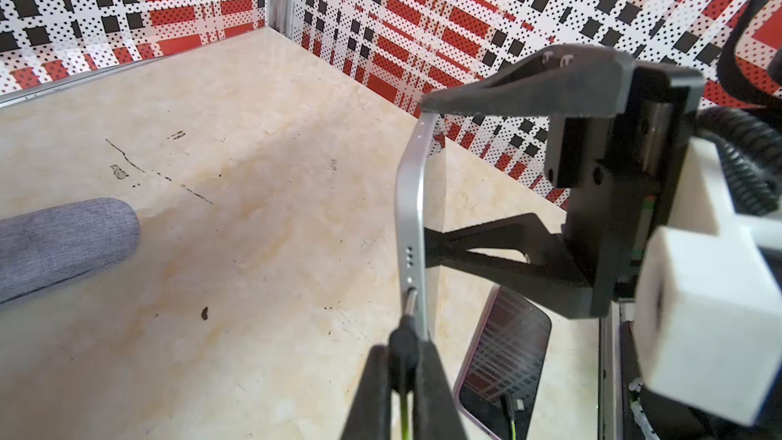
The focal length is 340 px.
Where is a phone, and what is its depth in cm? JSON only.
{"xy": [502, 367], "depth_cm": 34.4}
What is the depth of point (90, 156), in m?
0.364
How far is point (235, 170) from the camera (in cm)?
41.1
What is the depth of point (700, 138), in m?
0.131
